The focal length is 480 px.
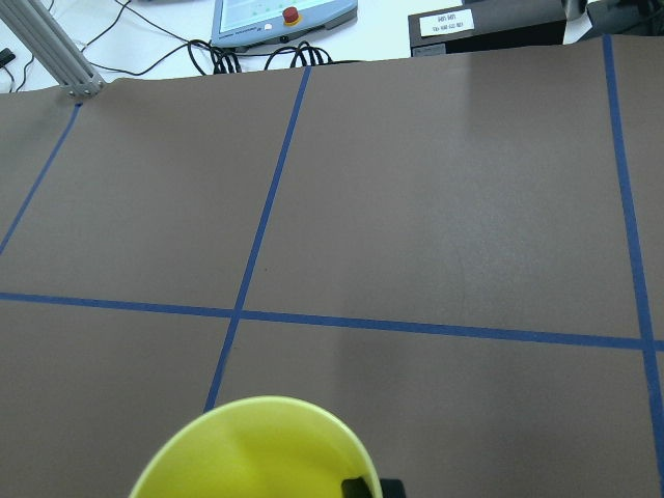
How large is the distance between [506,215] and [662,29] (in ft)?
1.243

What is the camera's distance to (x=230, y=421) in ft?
0.595

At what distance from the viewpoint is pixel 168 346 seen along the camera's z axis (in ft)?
1.760

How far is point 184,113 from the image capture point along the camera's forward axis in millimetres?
740

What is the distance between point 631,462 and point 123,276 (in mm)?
566

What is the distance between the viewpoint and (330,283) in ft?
1.734

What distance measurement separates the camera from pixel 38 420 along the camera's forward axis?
0.527 m

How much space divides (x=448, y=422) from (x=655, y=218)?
29.1 cm

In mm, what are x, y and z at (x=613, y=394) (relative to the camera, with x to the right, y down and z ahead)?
(241, 126, 408)

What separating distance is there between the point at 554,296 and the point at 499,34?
454 millimetres

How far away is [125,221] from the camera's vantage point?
65.2cm

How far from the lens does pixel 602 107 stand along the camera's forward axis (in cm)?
56.1

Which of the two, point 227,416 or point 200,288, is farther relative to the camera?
point 200,288

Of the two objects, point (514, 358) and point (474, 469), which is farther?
point (514, 358)

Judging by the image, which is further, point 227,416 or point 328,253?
point 328,253

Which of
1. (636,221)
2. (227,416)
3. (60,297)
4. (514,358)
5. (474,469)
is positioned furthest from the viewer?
(60,297)

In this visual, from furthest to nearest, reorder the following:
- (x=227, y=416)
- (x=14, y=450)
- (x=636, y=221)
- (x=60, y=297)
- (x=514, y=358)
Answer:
(x=60, y=297)
(x=14, y=450)
(x=636, y=221)
(x=514, y=358)
(x=227, y=416)

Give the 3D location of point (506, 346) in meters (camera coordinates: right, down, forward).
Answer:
(0.164, 0.093, 0.450)

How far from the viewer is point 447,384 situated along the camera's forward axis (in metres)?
0.445

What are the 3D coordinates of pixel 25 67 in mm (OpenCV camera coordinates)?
(-739, -432, 1147)

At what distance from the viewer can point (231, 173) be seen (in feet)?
2.133

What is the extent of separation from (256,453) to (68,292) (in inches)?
20.48

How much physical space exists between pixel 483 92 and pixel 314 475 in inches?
21.68
